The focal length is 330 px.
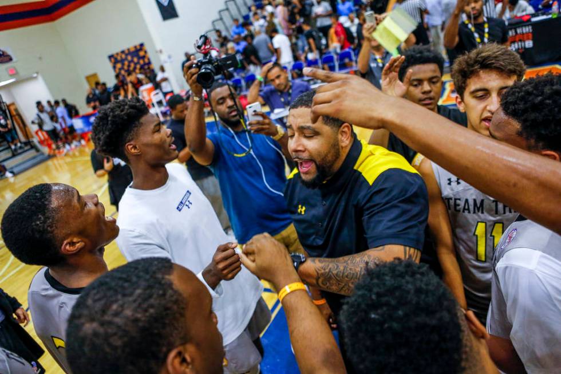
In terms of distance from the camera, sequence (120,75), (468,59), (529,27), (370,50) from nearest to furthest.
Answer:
(468,59), (370,50), (529,27), (120,75)

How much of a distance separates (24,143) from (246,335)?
16.9m

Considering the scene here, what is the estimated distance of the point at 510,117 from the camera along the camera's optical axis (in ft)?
4.11

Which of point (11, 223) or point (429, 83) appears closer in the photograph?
point (11, 223)

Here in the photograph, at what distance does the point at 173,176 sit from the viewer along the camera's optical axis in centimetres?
227

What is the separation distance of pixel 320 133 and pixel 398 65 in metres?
0.59

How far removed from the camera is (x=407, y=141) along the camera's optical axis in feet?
3.31

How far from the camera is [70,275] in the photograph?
1.51 meters

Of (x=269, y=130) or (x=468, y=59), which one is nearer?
(x=468, y=59)

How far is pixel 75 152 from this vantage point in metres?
14.6

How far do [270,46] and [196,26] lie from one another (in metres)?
6.04

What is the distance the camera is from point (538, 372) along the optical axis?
1.15 m

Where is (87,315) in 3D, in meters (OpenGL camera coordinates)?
(-0.49, -0.33, -0.84)

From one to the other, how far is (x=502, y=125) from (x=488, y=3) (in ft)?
19.8

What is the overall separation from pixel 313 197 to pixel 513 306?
989 mm

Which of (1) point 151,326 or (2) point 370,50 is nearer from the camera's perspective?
(1) point 151,326

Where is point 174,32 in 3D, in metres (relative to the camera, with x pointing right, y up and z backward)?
(-4.71, 6.87, -14.64)

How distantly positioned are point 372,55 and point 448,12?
2908 mm

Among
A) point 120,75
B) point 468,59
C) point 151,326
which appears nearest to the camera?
point 151,326

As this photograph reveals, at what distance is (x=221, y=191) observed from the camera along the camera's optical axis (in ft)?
9.93

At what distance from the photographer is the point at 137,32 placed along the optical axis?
16219mm

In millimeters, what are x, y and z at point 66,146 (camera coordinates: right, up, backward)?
(-9817, 1840, -15062)

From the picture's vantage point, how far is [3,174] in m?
12.4
